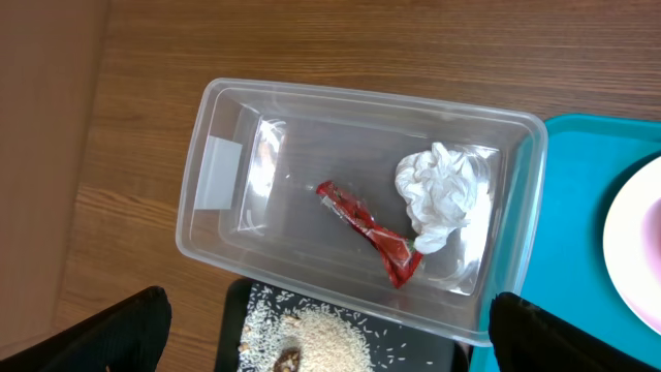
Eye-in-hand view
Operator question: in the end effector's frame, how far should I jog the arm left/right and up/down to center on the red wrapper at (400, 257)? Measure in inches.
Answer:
Right by 2.8 inches and down by 5.9 inches
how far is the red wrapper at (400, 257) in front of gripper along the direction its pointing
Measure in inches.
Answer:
Approx. 8.4 inches
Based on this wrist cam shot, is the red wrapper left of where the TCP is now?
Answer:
Nope
